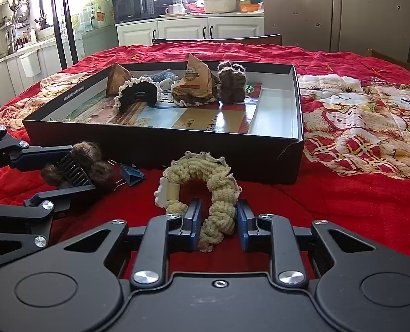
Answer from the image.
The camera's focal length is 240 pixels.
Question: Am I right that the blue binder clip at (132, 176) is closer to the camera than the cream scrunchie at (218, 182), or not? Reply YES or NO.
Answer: NO

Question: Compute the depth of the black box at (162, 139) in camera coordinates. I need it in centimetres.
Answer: Its depth is about 19.7 cm.

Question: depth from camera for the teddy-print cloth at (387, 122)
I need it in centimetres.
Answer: I'd estimate 24.8 cm.

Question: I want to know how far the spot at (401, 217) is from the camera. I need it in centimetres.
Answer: The camera is 14.1 cm from the spot at (401, 217).

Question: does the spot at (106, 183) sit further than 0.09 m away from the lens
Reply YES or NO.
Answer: YES

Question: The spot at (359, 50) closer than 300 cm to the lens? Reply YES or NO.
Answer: YES

